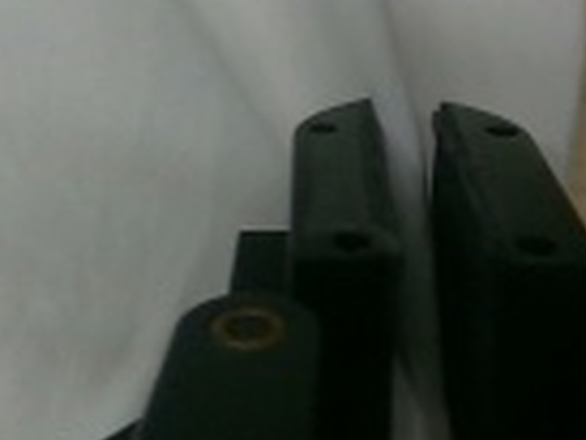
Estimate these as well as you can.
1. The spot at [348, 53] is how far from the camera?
approx. 4.3 inches
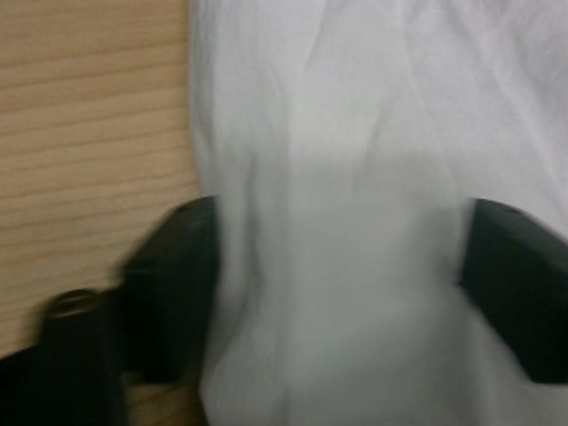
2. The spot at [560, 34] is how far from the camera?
approx. 6.3 inches
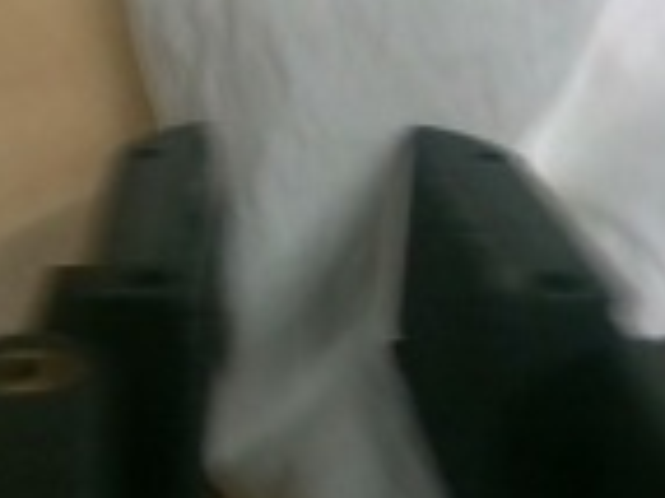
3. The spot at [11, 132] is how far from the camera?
approx. 5.2 inches
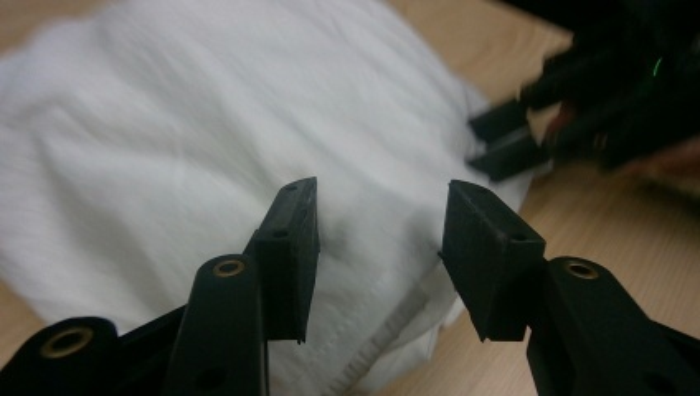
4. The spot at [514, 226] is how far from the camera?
approx. 3.0 inches
